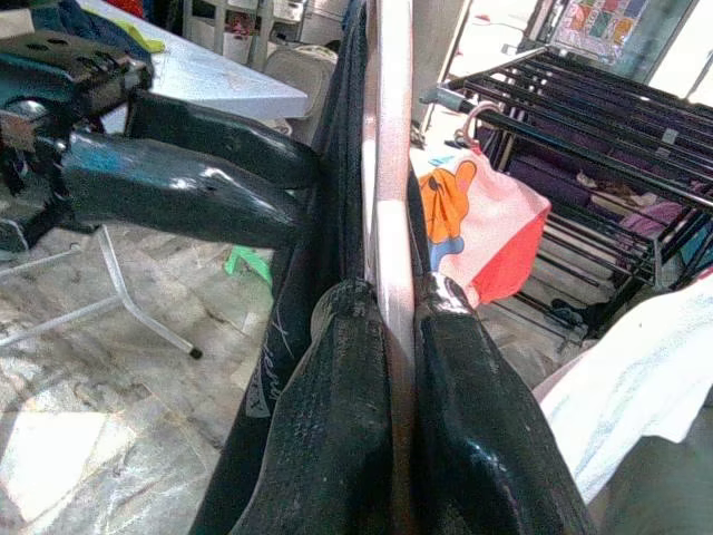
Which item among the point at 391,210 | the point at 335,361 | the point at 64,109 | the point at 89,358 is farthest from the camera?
the point at 89,358

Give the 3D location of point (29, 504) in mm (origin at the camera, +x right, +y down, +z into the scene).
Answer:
(-611, 449, 845)

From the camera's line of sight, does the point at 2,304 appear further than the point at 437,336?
Yes

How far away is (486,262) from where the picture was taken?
79.8cm

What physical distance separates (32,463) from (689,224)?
1.712 metres

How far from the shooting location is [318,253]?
0.564 ft

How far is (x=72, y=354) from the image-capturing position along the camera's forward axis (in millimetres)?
1111

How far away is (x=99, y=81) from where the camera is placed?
0.146m

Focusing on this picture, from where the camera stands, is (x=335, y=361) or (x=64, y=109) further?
(x=64, y=109)

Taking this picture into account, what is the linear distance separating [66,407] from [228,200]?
1118mm

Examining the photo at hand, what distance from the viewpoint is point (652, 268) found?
1.358 meters

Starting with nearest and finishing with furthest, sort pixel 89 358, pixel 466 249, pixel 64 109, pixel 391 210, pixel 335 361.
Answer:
pixel 335 361 → pixel 391 210 → pixel 64 109 → pixel 466 249 → pixel 89 358

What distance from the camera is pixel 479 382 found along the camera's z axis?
62mm

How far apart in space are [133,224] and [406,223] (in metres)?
0.089

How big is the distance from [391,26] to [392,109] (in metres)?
0.016

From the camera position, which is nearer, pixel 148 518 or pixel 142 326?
pixel 148 518

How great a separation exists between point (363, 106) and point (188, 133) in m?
0.079

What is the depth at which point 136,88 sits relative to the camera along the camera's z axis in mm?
174

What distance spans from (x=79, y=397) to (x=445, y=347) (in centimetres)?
119.3

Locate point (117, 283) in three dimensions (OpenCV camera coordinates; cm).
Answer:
(-59.1, 4.8, 111.2)

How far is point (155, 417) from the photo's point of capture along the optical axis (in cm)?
103.1

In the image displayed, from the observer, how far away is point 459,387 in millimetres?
62

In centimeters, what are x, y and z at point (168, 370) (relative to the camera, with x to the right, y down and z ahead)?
(-47.7, 27.1, 114.5)
